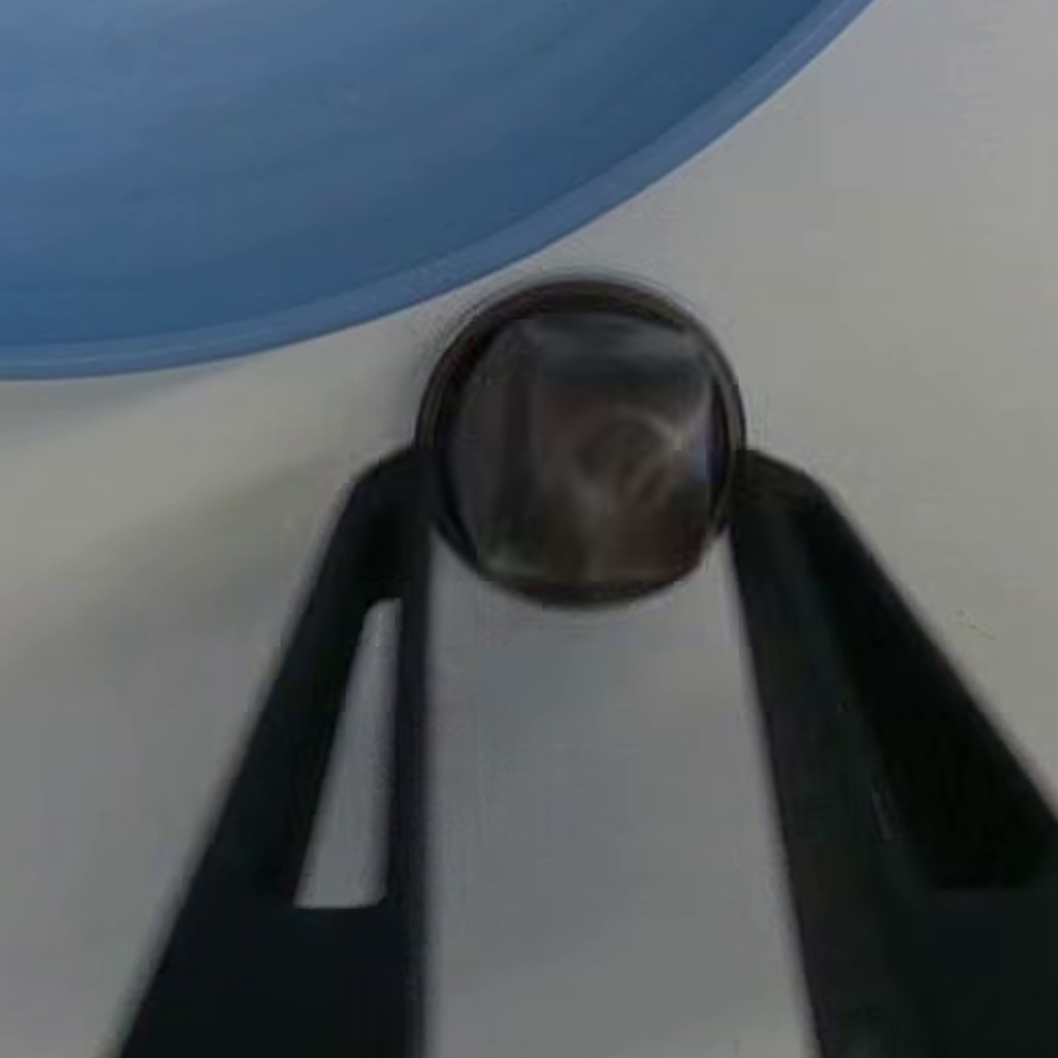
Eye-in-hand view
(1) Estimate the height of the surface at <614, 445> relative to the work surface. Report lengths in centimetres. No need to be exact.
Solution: Around 3 cm
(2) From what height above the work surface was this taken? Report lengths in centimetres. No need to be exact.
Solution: Around 15 cm
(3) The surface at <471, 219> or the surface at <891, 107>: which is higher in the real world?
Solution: The surface at <471, 219>
